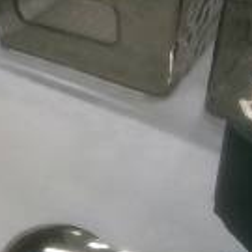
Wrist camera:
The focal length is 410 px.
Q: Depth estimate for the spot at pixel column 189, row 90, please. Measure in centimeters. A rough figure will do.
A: 28 cm or so.
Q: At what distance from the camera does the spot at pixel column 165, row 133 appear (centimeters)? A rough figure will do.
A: 25 cm.
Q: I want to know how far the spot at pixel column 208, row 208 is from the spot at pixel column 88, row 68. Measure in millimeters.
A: About 126 mm apart.
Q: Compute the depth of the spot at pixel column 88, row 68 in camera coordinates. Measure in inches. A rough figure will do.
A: Estimated at 11 in.
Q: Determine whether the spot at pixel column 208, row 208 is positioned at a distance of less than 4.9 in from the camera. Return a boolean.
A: False
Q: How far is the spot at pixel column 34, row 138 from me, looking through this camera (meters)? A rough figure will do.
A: About 0.25 m from the camera.
